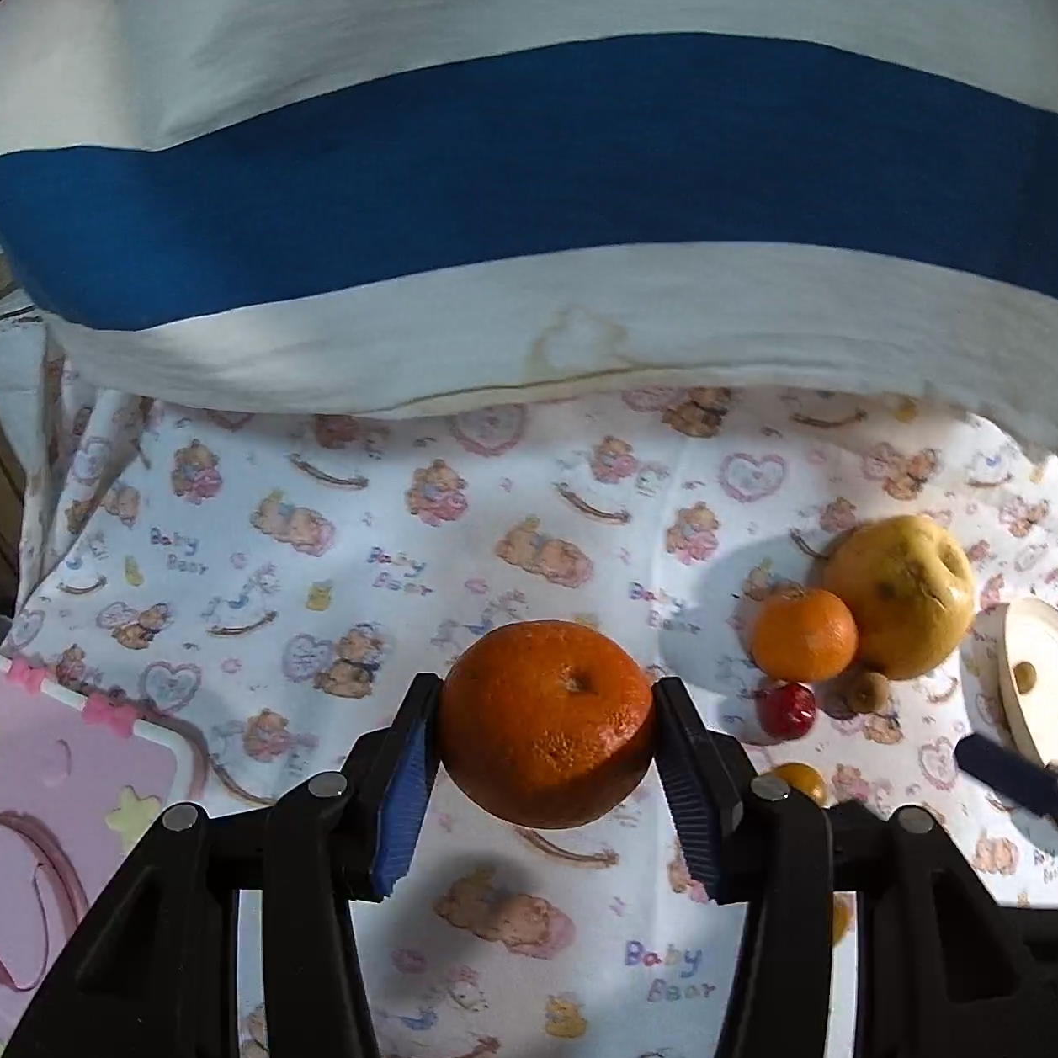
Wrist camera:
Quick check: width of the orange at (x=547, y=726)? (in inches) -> About 1.8in, judging by the image.
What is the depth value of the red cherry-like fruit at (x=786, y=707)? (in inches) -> It's 7.9in away.
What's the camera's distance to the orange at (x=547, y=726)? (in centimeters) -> Somewhere near 9.6cm.
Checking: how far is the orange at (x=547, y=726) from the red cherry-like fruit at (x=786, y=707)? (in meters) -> 0.153m or so.
